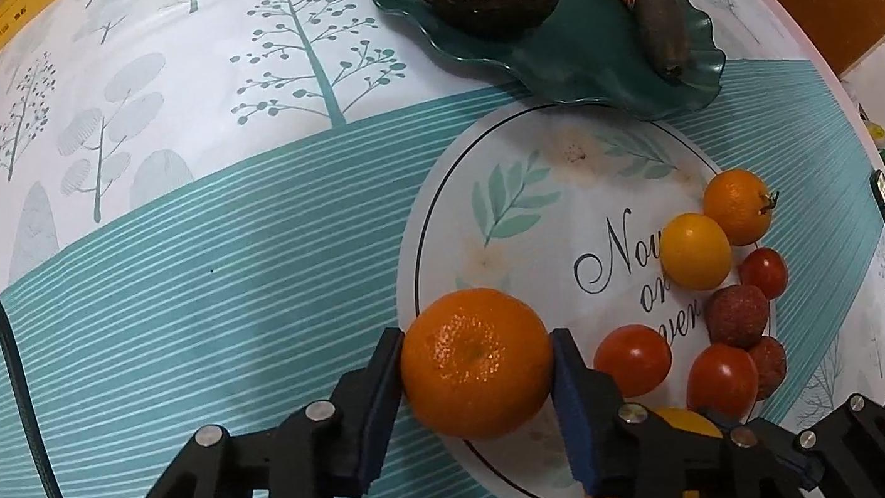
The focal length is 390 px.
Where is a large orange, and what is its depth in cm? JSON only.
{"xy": [478, 361], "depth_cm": 9.9}
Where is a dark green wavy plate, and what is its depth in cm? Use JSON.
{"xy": [574, 66], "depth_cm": 18.5}
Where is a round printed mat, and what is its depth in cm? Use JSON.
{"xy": [515, 194], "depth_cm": 15.8}
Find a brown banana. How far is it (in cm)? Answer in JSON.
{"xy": [645, 5], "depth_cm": 19.3}
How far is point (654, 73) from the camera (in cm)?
19.6
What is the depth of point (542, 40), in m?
0.19
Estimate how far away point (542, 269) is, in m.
0.15
